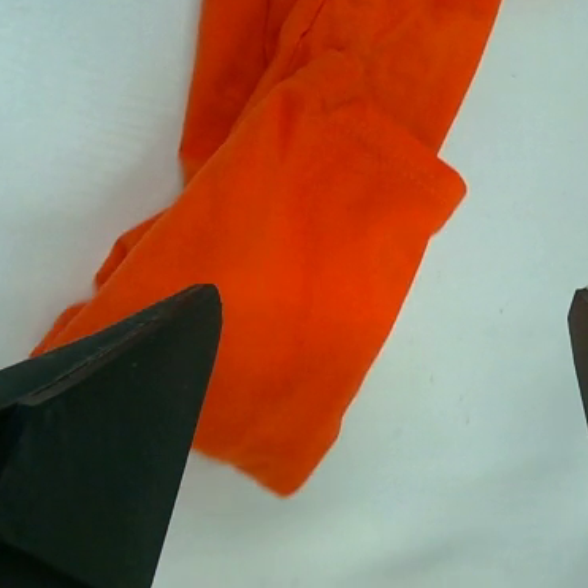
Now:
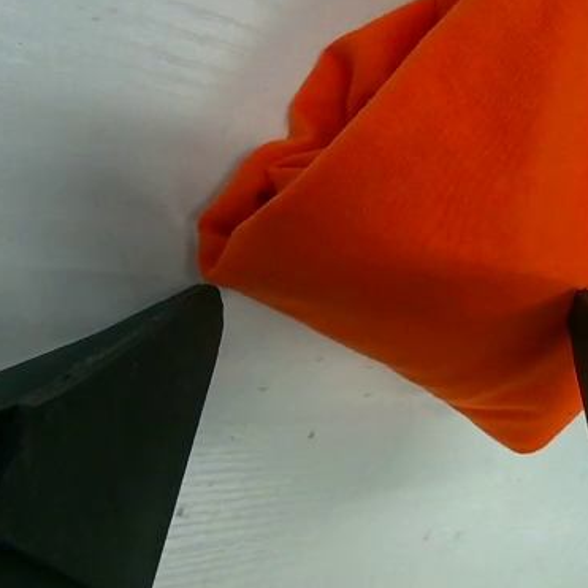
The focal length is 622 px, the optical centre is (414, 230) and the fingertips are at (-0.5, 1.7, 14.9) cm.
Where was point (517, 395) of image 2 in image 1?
[257, 449]
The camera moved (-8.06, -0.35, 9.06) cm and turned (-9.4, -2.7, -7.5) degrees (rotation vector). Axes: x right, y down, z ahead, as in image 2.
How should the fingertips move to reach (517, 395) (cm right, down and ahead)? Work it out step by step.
Same point in image 1: (257, 449)
Lens distortion: small
Without the rotation = (257, 449) rotated by (9.4, 2.7, 7.5) degrees = (274, 319)
Disparity in x = 274 - 517 = -243 px
Pixels from centre = 274 - 414 = -140 px
Depth = (focal length · move right - pixels from centre · move ahead) / disparity = (622 · (-8.06) - (-140) · 9.06) / (-243) = (-5013.32 - (-1268.4)) / (-243) = -3744.92 / (-243) = 15.4 cm
Right of the camera = (x - centre x) · depth / focal length = (517 - 414) · 15.4 / 622 = 2.6 cm
Down from the camera = (y - centre y) · depth / focal length = (395 - 230) · 15.4 / 622 = 4.1 cm
From the fingertips = (right, down, depth) - fingertips = (2.6, 4.1, 15.4) - (-0.5, 1.7, 14.9) = (3.1, 2.4, 0.5) cm
If I closed now, would that point be between the fingertips? no
